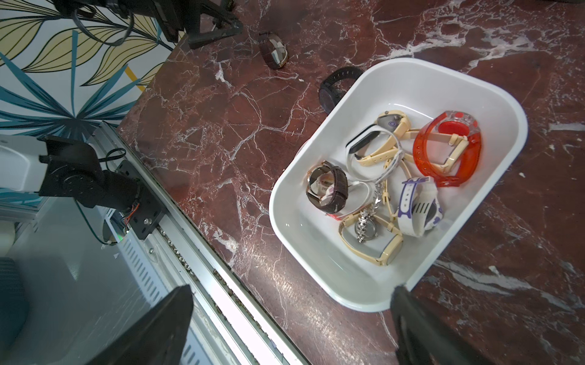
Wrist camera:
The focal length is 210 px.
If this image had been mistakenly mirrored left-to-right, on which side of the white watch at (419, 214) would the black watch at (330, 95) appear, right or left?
right

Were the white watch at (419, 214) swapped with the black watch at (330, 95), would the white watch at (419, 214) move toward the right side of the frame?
no

